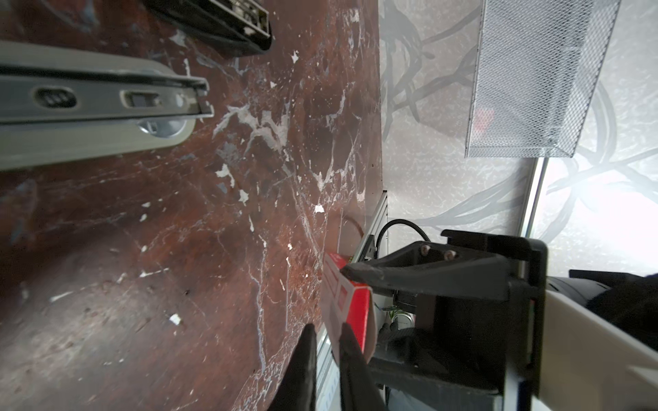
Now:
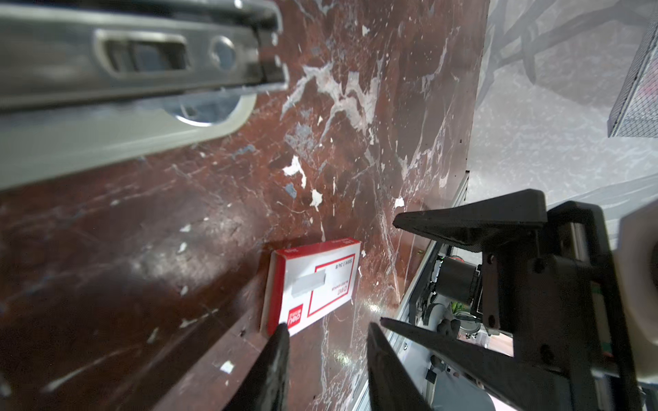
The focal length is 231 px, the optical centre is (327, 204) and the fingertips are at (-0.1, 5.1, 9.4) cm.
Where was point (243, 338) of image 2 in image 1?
[188, 297]
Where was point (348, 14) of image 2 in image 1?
[258, 75]
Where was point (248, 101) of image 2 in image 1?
[189, 125]
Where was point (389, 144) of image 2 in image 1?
[303, 162]
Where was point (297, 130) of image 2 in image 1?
[225, 147]
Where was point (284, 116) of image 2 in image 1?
[215, 137]
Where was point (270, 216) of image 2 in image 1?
[207, 204]
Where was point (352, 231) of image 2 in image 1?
[277, 226]
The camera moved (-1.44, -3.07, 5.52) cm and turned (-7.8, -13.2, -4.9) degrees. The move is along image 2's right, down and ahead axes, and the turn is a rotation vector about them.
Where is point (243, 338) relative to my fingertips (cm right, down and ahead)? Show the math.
Match in image 1: (188, 297)
Lens distortion: small
Without the rotation = (188, 297) rotated by (7.8, 13.2, 4.9) degrees = (251, 247)
Disparity in y = 247 − 338 = -91 px
Pixels from centre = 247 − 204 = 43 px
Depth = (focal length × move down − pixels from centre × move ahead) ÷ disparity = (231 × (-3.07) − 43 × 5.52) ÷ (-91) = (-709.17 − 237.36) ÷ (-91) = -946.53 ÷ (-91) = 10.4 cm
Right of the camera ≈ -3.8 cm
Down from the camera ≈ 5.6 cm
Offset = (right, down, depth) − fingertips = (-3.8, 5.6, 10.4) − (-0.1, 5.1, 9.4) = (-3.7, 0.5, 1.0) cm
Between the fingers? maybe
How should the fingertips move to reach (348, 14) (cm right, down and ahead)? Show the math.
Match in image 1: (258, 75)
Lens distortion: small
Without the rotation = (258, 75) rotated by (7.8, 13.2, 4.9) degrees = (323, 32)
Disparity in x = 323 − 348 = -25 px
Pixels from centre = 323 − 327 = -4 px
Depth = (focal length × move right − pixels from centre × move ahead) ÷ disparity = (231 × (-1.44) − (-4) × 5.52) ÷ (-25) = (-332.64 − (-22.08)) ÷ (-25) = -310.56 ÷ (-25) = 12.4 cm
Right of the camera ≈ 1.1 cm
Down from the camera ≈ -9.6 cm
Offset = (right, down, depth) − fingertips = (1.1, -9.6, 12.4) − (-0.1, 5.1, 9.4) = (1.2, -14.7, 3.0) cm
Between the fingers? no
